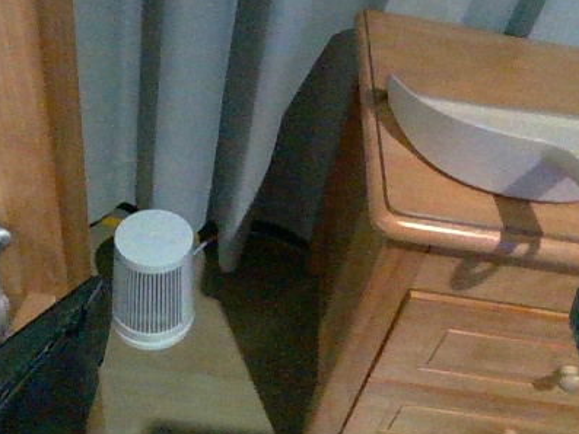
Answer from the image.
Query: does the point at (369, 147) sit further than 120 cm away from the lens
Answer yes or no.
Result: no
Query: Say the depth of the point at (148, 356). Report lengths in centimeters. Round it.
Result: Around 89 cm.
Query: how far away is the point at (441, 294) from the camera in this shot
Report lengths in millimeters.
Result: Estimated at 518 mm.
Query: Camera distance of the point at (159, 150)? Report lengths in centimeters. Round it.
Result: Close to 88 cm.
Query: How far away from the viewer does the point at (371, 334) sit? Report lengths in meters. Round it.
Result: It's roughly 0.56 m from the lens.
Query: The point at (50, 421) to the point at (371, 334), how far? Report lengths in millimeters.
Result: The distance is about 500 mm.
